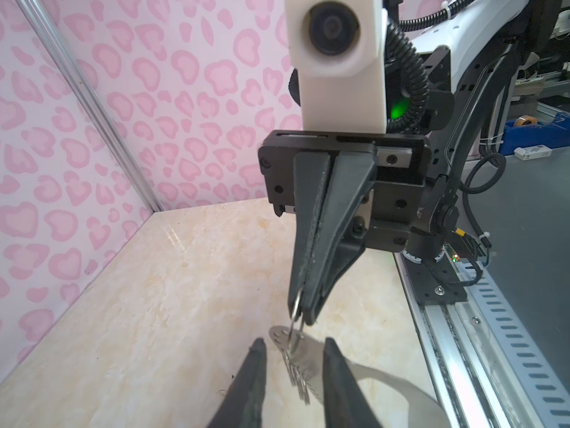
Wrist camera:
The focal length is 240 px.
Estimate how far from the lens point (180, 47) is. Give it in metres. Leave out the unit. 0.60
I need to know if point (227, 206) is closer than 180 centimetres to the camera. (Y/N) Y
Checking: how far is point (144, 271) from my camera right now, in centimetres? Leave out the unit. 59
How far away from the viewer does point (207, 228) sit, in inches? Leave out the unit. 26
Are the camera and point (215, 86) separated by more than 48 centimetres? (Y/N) Y
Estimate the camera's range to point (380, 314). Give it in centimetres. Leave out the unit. 37
